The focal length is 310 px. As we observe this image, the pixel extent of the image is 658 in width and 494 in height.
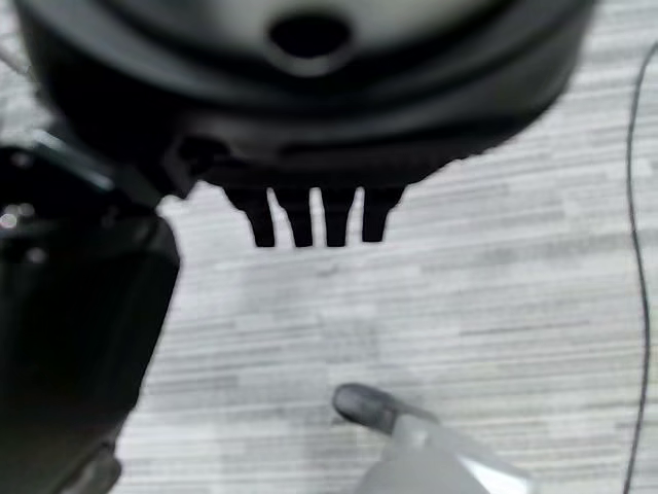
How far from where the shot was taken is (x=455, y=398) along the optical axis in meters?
0.55

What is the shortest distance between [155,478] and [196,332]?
0.30 m

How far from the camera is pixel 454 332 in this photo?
56.9 centimetres

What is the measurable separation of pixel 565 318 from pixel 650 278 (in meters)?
0.16

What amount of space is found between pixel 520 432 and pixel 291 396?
0.41m

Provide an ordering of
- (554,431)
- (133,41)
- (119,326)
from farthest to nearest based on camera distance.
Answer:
(554,431) > (119,326) > (133,41)

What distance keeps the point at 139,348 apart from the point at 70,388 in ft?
0.05

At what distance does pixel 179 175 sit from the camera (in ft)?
0.22

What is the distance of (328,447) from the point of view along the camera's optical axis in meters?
0.57

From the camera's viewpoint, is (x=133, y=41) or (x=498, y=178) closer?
(x=133, y=41)

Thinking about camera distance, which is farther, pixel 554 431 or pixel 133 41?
pixel 554 431

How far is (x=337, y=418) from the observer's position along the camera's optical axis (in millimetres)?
578

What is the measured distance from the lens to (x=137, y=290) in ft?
0.22

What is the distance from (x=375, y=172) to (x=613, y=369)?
0.69m

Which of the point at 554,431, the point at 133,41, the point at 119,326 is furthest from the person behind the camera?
the point at 554,431

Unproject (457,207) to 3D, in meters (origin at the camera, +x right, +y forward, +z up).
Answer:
(0.251, 0.603, 0.097)

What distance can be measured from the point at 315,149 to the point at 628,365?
2.353ft

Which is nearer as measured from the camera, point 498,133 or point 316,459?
point 498,133

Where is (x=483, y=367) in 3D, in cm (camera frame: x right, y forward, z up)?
(27.9, 55.5, -19.8)

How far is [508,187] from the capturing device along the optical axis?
1.955ft

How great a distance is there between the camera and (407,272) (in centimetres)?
59.6

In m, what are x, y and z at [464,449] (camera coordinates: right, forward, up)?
(0.135, 0.307, -0.190)

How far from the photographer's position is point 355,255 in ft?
2.01
